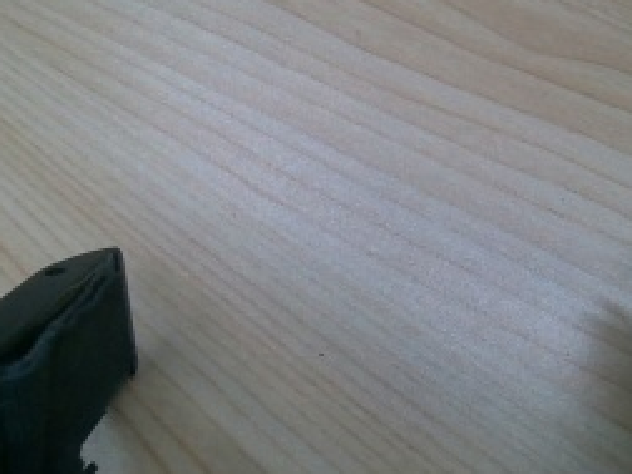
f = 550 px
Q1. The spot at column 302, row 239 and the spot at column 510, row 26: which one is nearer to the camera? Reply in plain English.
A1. Looking at the spot at column 302, row 239 and the spot at column 510, row 26, what sits nearer the lens is the spot at column 302, row 239.

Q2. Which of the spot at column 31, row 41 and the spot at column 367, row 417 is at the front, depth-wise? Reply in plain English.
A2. Between the spot at column 31, row 41 and the spot at column 367, row 417, the one closer to the camera is the spot at column 367, row 417.

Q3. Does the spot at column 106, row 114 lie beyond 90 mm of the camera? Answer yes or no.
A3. yes

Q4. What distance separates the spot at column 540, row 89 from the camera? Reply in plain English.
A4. From the viewpoint of this photo, the spot at column 540, row 89 is 133 mm away.

